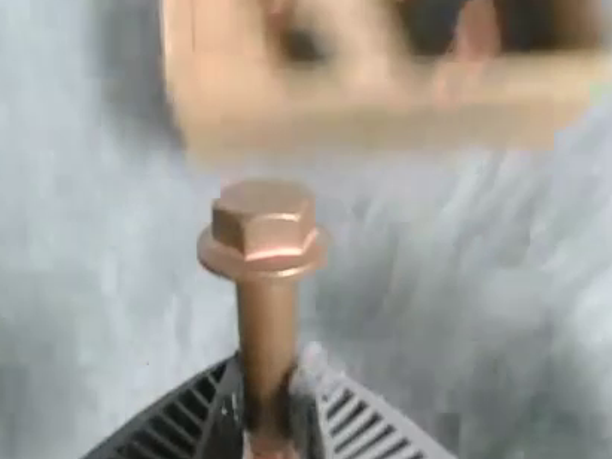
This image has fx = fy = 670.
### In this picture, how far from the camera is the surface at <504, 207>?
24.9 centimeters.

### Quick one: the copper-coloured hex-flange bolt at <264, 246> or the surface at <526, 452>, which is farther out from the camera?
The surface at <526, 452>.

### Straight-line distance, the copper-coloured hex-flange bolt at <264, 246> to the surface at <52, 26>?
20.0 centimeters.

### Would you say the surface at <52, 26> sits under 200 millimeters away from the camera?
No.

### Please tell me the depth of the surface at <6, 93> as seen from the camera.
25.7 centimeters.

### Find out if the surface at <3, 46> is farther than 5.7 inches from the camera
Yes.

